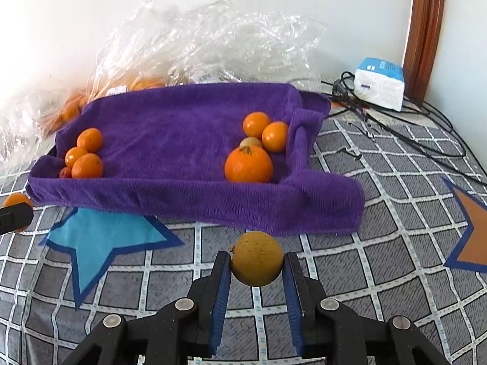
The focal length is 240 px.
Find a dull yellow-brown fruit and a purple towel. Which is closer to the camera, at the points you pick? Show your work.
Dull yellow-brown fruit: at (257, 257), depth ≈ 10.9 cm
Purple towel: at (169, 139), depth ≈ 27.4 cm
Depths: 10.9 < 27.4
Answer: dull yellow-brown fruit
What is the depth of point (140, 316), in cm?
14.2
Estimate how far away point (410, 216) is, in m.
0.19
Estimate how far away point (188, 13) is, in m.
0.33
